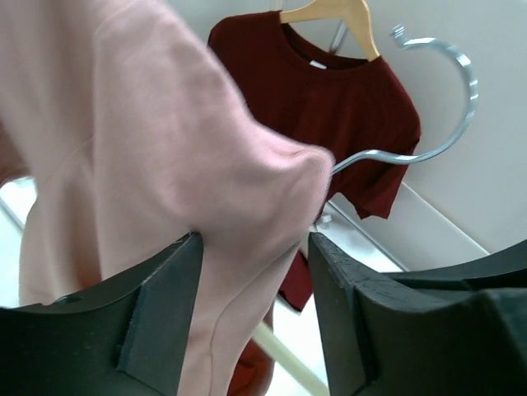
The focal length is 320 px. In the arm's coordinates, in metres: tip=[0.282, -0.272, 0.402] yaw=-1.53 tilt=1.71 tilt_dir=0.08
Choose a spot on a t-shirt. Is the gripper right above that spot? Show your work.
T-shirt: pixel (165, 148)
Where the gripper would land: (253, 237)
Error right in the picture ≈ -0.046 m
Error up in the picture ≈ 0.017 m
Picture right, in the arm's axes = (cos(yaw), sin(yaw)) = (cos(-1.53), sin(-1.53)) = (0.041, -0.999)
Picture up, in the arm's axes = (-sin(yaw), cos(yaw)) = (0.999, 0.041)
Move = error right × picture right + error up × picture up = -0.046 × (0.041, -0.999) + 0.017 × (0.999, 0.041) = (0.015, 0.047) m
New position = tip + move = (0.282, -0.272) + (0.015, 0.047) = (0.297, -0.225) m
Distance to move = √(0.015² + 0.047²) = 0.049 m
Lined up (within 0.02 m)? 0.049 ≥ 0.02, so no
